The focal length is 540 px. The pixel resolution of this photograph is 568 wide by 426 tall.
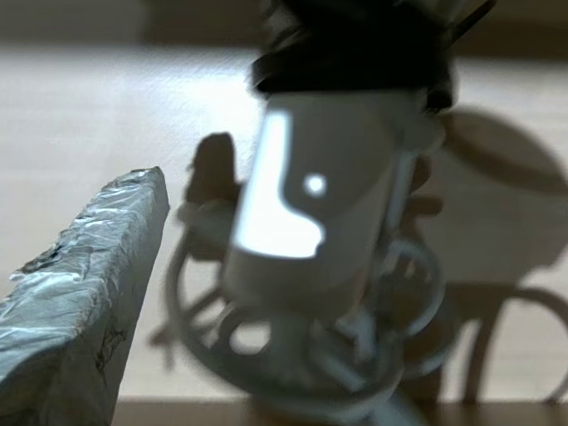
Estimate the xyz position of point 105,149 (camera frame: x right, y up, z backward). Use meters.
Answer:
(-0.060, 0.021, -0.185)

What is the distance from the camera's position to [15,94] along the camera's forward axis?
18.0 centimetres

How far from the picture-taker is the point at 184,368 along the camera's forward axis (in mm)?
217

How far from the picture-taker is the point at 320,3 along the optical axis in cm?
10.6

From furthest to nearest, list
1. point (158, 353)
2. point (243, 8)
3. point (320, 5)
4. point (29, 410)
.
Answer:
point (158, 353), point (243, 8), point (320, 5), point (29, 410)

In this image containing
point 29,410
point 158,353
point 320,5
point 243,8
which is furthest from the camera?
point 158,353

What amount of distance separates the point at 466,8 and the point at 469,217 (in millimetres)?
73

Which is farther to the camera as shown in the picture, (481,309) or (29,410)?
(481,309)

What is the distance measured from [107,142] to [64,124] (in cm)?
1.5

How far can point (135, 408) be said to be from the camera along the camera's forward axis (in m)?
0.218

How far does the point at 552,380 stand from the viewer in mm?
216

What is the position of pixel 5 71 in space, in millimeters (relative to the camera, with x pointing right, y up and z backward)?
(-88, 45, -177)

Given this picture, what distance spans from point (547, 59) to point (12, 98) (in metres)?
0.178

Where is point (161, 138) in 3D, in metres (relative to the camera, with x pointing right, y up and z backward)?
(-0.041, 0.025, -0.184)

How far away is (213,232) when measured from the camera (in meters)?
0.190

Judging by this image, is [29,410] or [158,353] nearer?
[29,410]

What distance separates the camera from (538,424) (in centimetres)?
20.9

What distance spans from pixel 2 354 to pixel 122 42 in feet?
0.405

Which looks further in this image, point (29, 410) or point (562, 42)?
point (562, 42)

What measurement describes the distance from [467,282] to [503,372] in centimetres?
4.6

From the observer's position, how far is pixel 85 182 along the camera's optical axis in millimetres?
189

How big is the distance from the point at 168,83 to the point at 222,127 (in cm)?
2.2

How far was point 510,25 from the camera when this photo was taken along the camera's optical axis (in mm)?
172
